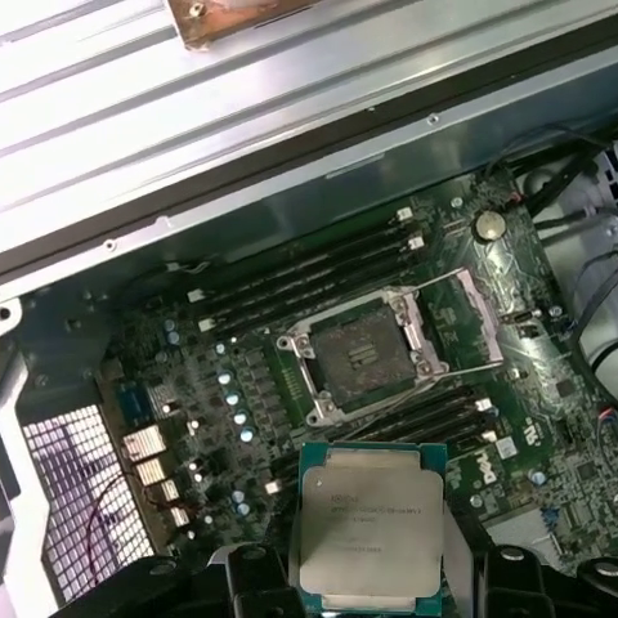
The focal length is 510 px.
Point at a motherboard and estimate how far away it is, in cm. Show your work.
Pixel: (408, 322)
Endpoints: (142, 502), (571, 359)
Span in pixels = sqrt((571 - 142)^2 + (502 - 359)^2) = 452 px
Real span: about 29.8 cm
Depth = focal length * real span / span in pixels = 510 * 29.8 / 452 = 33.6 cm
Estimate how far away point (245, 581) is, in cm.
9.8
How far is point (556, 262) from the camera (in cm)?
36.4
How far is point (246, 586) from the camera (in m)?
0.096
